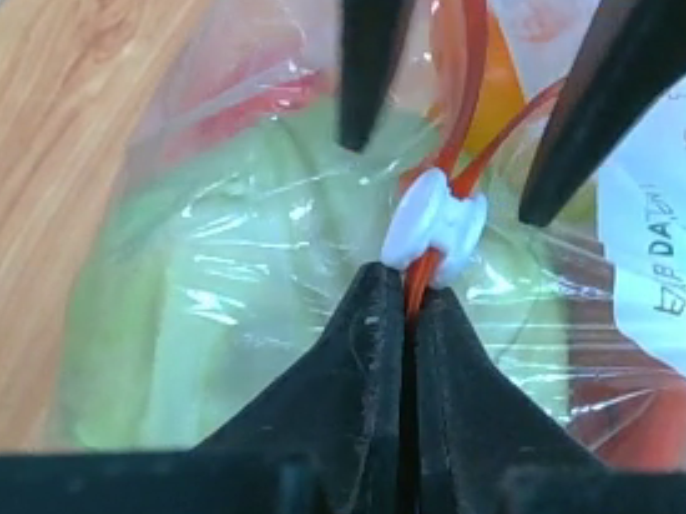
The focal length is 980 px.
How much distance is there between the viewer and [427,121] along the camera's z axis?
164mm

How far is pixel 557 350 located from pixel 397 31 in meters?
0.058

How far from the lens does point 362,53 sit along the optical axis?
0.434ft

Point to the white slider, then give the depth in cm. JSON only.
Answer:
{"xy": [432, 225], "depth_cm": 13.6}

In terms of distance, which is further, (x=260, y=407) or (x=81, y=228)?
(x=81, y=228)

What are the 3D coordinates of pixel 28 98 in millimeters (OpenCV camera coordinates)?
(-131, -67, 413)

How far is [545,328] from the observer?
15.4 centimetres

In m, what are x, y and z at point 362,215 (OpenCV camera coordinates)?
(0.003, -0.007, 0.155)

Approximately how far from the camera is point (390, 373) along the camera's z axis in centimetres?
10.4

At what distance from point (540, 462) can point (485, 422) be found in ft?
0.033

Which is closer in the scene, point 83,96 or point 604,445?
point 604,445

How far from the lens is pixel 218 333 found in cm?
15.4

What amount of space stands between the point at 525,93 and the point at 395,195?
3.2 centimetres

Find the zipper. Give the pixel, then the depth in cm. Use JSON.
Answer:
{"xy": [467, 31], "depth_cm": 17.8}

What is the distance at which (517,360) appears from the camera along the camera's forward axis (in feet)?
0.499

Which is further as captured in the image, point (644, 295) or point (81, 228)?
point (81, 228)

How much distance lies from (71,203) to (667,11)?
316mm

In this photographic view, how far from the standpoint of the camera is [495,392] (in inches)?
3.86

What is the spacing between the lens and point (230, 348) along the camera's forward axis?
15.4 centimetres
